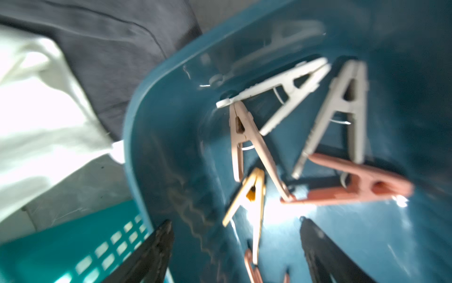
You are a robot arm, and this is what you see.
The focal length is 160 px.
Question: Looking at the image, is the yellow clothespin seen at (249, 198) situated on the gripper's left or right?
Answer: right

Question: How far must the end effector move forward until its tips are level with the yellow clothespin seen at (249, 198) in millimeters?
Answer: 32 millimeters

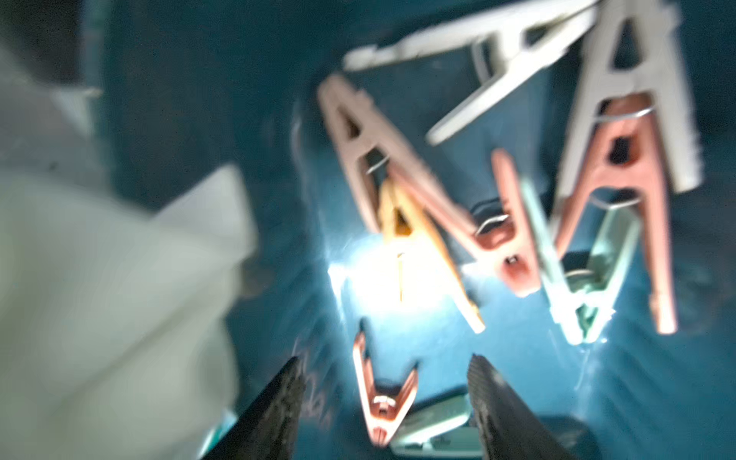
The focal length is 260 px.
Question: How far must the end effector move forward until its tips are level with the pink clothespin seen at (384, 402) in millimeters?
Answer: 33 millimeters

